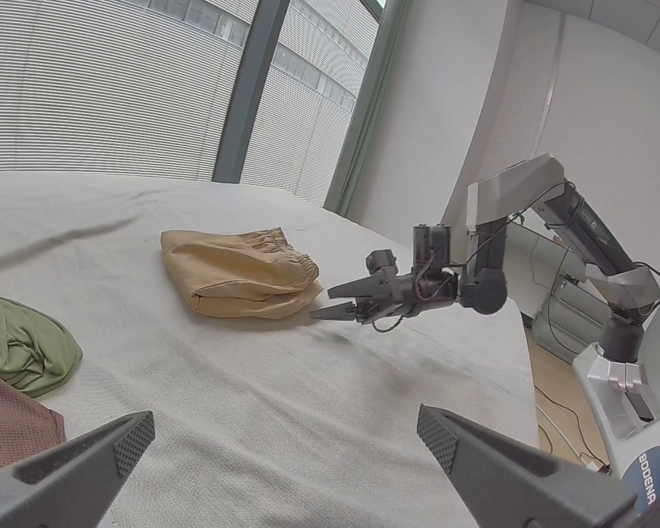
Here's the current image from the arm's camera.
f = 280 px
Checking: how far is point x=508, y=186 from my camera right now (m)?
It's about 0.359 metres away.

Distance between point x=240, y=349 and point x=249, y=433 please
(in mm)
My estimate is 116 millimetres.

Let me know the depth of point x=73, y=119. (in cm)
72.5 centimetres.

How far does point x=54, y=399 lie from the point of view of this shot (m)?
Somewhere near 0.156 metres.

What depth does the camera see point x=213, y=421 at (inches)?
Roughly 8.7 inches from the viewpoint.

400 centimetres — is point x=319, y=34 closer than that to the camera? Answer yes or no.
yes

